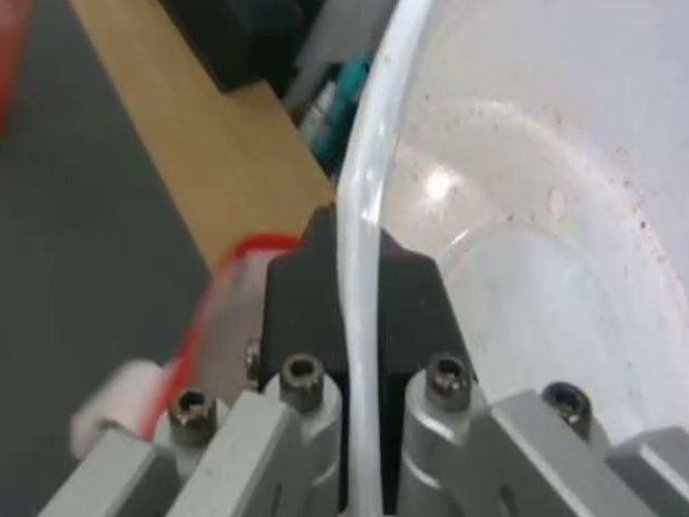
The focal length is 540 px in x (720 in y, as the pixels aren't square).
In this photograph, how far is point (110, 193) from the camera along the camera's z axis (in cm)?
54.3

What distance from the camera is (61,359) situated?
43.7 cm

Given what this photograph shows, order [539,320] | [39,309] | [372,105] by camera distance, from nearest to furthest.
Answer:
1. [372,105]
2. [539,320]
3. [39,309]

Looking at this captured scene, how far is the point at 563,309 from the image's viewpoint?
0.670ft

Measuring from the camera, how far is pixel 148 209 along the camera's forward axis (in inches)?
22.21

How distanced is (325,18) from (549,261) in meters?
0.88

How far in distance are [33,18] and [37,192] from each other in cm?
19.9

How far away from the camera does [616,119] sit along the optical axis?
0.20m

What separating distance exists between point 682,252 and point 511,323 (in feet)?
0.24

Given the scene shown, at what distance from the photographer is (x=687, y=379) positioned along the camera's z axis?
213mm

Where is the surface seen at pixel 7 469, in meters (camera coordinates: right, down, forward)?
(-0.250, 0.118, 0.376)

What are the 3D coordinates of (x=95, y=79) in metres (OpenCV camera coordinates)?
(-0.293, -0.158, 0.603)

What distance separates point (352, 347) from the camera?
101mm

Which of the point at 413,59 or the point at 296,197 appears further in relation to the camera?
the point at 296,197

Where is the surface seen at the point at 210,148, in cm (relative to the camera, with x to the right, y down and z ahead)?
(-17.1, -10.5, 67.1)

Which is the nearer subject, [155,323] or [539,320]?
[539,320]

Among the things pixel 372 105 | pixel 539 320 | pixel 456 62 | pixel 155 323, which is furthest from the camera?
pixel 155 323

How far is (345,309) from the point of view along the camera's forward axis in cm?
10.5

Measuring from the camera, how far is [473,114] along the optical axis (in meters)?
0.19

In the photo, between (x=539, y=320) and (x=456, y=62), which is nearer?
(x=456, y=62)

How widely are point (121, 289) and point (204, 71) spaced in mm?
319

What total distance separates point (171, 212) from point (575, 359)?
1.550 ft

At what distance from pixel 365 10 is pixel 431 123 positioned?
98.5cm
